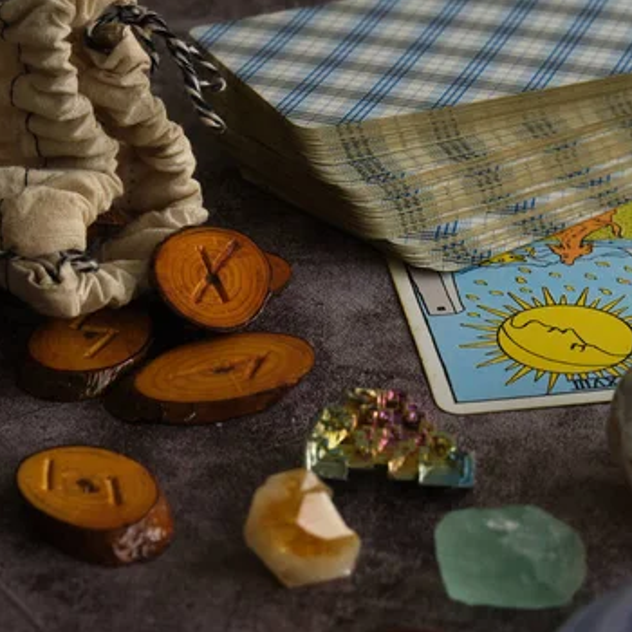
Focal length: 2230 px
Find the depth of the wooden rune stone near <213, 380>. I need it in cm. Answer: 48.2
Looking at this photo, what's the depth of the tarot card near <553, 311>? I need it in cm. Answer: 51.5
If I drew a straight line from the teal crystal fragment near <385, 441> to the wooden rune stone near <213, 380>, how long would it be? I need it in cm. Answer: 4.4
I'm wondering how far the tarot card near <553, 311> is from the green fluorite crystal near <510, 558>. I need it in cm. Answer: 8.9
At what distance from the camera does the teal crystal fragment near <385, 441> appear? I need it in cm. Answer: 46.3
Guess how far the point at <118, 560> is from the lens. I need it in cm. Answer: 44.3
What is the depth value of the green fluorite crystal near <510, 558>? I need it in cm. Answer: 44.2
